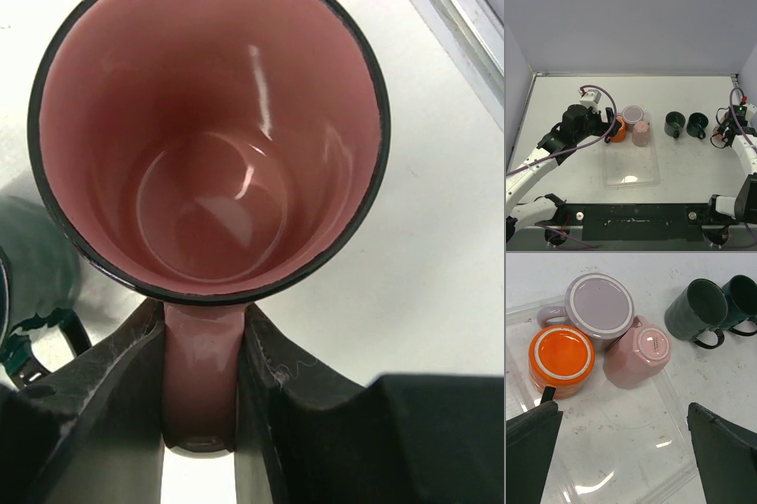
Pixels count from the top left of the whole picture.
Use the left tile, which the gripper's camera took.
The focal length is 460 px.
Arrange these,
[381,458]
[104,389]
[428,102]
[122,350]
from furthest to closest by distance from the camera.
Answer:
[428,102] > [122,350] > [104,389] > [381,458]

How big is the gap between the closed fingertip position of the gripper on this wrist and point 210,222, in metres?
0.03

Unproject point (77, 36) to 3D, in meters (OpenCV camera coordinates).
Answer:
(-0.042, -0.051, 0.104)

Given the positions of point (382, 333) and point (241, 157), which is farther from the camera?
point (382, 333)

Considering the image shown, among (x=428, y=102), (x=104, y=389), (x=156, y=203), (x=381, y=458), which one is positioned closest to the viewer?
(x=381, y=458)

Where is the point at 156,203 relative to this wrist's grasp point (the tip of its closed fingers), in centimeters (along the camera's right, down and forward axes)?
(-1.5, -3.5, 0.4)

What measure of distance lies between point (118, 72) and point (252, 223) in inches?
2.50

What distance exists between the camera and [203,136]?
0.15m

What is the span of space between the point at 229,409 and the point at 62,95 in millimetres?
89

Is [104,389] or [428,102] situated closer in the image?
[104,389]

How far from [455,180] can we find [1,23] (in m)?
0.26

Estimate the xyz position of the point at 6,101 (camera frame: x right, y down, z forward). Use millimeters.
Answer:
(-138, -85, 243)

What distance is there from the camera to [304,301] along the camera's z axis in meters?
0.25

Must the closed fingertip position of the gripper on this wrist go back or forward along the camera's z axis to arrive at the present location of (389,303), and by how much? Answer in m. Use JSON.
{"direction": "forward", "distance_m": 0.104}

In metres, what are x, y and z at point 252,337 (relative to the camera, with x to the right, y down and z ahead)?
(0.000, 0.020, 0.105)

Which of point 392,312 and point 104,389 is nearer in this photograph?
point 104,389

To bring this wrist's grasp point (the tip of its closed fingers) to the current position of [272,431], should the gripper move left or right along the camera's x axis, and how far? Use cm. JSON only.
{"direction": "right", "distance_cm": 2.0}

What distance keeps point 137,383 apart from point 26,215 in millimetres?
159

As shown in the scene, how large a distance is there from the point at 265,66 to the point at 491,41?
0.18 meters

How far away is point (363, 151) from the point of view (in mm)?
112

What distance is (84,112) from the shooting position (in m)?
0.12

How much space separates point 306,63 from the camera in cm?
12.1

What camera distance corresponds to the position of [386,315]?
25.3cm

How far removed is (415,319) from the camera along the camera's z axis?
0.25 meters

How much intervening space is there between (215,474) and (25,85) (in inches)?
9.64

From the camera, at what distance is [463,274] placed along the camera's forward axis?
0.25 meters

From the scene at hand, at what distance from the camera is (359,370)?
25.5 centimetres
